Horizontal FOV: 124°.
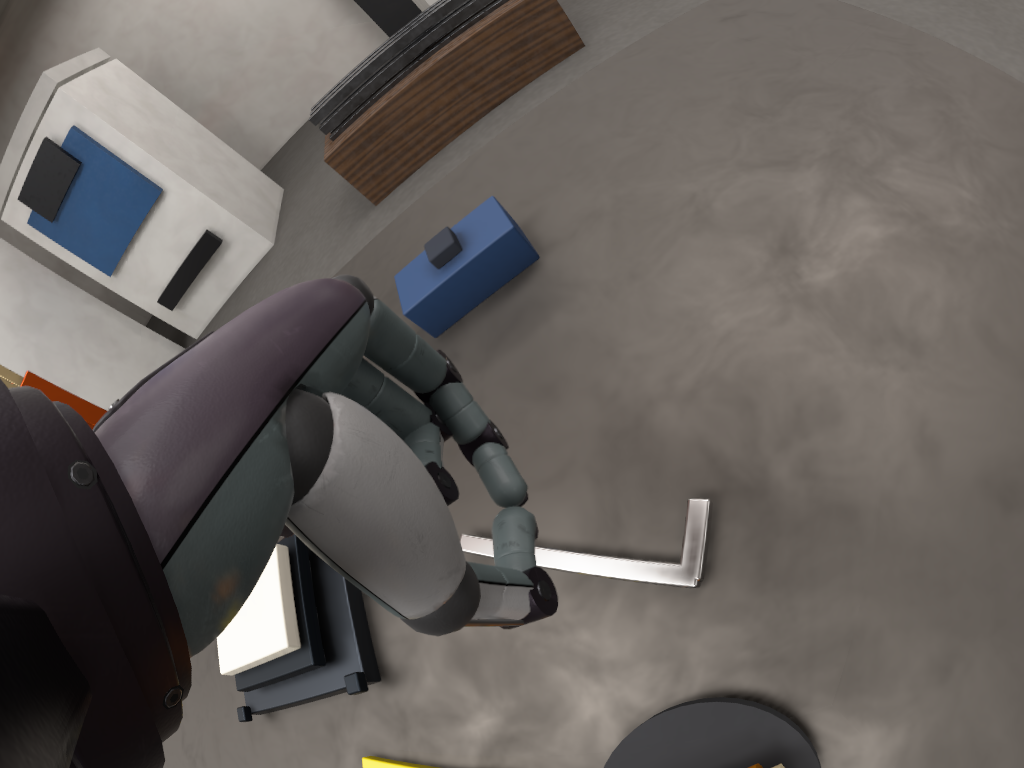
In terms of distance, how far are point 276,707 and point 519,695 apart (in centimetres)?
25.5

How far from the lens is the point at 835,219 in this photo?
0.259 meters

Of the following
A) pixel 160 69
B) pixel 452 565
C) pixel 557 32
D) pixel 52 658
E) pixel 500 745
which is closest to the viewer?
pixel 52 658

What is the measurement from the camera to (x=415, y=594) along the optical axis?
0.093 meters

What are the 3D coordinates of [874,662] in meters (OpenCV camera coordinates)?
(0.177, 0.136, 0.155)

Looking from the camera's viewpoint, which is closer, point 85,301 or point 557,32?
point 557,32

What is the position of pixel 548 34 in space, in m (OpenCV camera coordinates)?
(0.206, -1.968, 2.161)

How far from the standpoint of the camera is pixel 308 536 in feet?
0.266

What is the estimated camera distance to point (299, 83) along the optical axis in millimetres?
5179

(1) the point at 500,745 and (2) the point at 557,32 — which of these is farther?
(2) the point at 557,32

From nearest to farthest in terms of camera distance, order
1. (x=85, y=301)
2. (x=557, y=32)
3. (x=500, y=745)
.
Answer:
(x=500, y=745)
(x=557, y=32)
(x=85, y=301)

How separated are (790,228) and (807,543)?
208mm

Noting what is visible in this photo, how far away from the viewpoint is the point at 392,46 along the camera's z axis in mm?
2127

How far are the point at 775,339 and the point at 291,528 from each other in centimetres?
27.3

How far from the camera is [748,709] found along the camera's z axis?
17.1 cm

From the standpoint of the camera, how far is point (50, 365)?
2.482 meters

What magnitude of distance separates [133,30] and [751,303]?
25.064 ft

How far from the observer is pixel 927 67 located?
0.795 ft

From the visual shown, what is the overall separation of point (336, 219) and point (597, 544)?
3.215 m

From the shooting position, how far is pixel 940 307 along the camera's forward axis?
0.198 metres

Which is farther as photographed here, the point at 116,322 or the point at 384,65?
the point at 116,322

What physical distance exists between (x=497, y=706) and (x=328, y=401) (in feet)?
0.850

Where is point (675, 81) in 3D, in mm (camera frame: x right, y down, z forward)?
(171, -317, 406)
